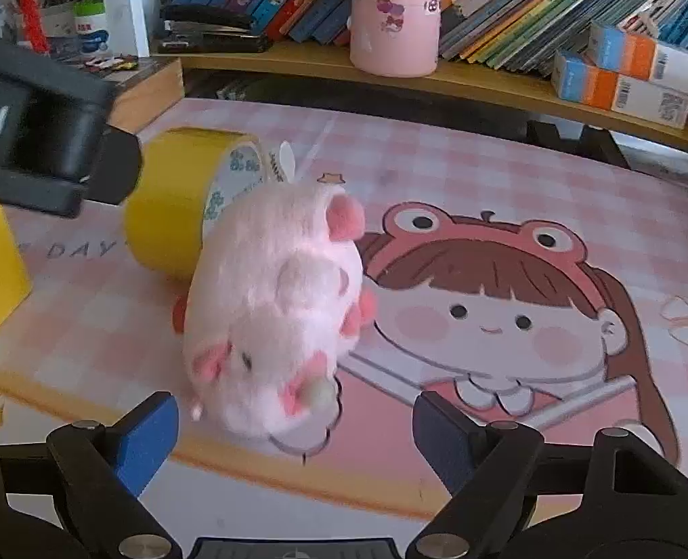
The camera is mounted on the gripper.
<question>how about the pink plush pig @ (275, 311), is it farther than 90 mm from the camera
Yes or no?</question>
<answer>yes</answer>
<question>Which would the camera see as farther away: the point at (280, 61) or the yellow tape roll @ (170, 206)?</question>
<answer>The more distant is the point at (280, 61).</answer>
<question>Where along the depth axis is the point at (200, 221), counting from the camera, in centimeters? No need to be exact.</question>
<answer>Maybe 22 cm.</answer>
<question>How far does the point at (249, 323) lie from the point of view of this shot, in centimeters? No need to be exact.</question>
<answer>I'd say 18 cm.</answer>
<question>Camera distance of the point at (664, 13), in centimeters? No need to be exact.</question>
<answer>Looks like 39 cm.</answer>
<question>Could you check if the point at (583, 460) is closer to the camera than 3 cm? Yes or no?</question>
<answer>no</answer>
